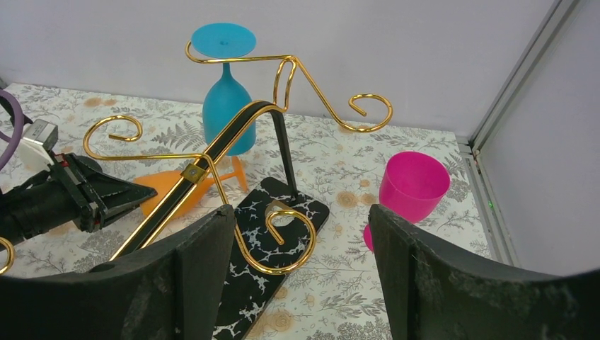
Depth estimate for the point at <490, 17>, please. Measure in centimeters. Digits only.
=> 53.0
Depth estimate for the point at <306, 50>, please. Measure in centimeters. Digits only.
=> 61.6
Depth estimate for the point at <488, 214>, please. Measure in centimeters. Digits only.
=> 57.5
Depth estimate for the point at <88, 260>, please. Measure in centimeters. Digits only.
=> 47.1
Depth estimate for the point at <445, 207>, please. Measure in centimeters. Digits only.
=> 56.7
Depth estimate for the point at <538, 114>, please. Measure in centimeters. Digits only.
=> 53.8
